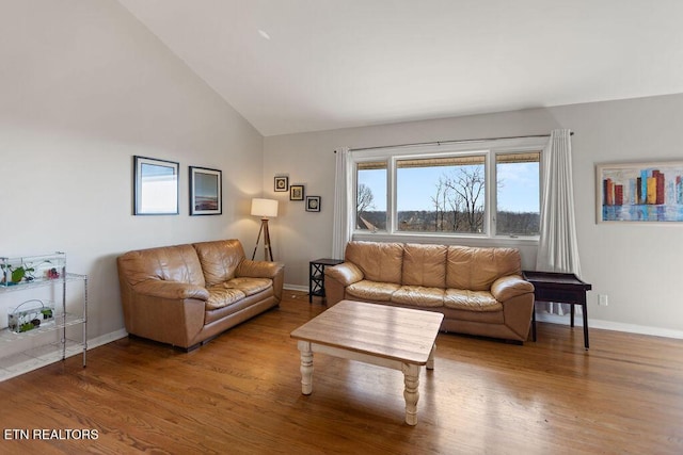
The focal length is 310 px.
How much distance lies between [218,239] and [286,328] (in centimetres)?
179

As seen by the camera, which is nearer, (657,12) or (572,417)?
(572,417)

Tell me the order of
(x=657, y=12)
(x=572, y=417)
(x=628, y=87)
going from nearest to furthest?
(x=572, y=417)
(x=657, y=12)
(x=628, y=87)

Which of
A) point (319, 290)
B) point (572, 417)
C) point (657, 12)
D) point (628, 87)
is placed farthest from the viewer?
point (319, 290)

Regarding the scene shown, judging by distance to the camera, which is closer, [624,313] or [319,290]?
[624,313]

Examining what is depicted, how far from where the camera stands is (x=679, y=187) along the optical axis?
10.3ft

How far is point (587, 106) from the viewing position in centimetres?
344

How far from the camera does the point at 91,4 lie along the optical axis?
286 centimetres

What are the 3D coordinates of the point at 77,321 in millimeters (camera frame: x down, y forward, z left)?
(770, 2572, 2165)

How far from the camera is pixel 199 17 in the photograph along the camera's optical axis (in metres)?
3.13

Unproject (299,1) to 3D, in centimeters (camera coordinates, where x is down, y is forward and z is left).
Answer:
(-198, 275, 37)

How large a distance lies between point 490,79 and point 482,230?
70.4 inches

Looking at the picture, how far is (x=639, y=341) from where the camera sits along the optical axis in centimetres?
308

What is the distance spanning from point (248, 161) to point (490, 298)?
3867 millimetres

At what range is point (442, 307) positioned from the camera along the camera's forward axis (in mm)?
3217

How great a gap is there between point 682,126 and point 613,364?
8.23 feet

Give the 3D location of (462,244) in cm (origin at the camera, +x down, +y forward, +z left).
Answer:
(22, 409, -158)

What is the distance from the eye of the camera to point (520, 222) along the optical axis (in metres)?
3.88

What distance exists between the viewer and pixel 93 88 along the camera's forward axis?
2922mm

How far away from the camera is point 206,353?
282cm

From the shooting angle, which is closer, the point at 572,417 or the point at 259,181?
the point at 572,417

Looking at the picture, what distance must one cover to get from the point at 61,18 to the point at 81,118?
31.8 inches

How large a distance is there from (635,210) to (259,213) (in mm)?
4522
